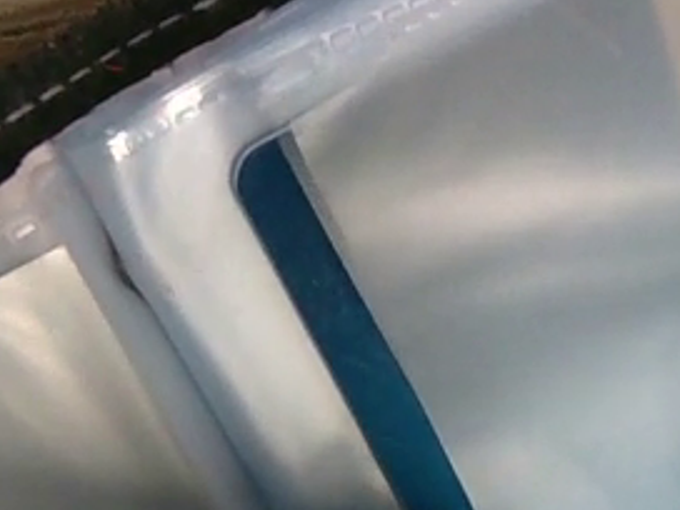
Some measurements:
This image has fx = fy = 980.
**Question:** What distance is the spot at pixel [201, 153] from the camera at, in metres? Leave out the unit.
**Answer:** 0.070

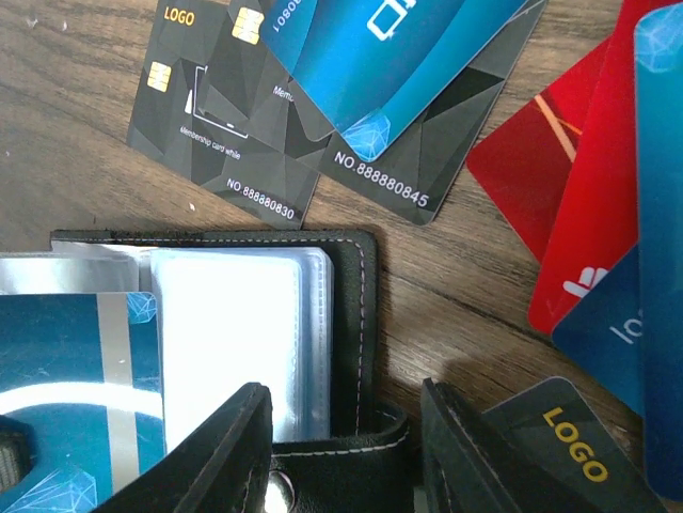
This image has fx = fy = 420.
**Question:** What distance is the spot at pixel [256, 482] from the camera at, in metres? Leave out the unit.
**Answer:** 0.085

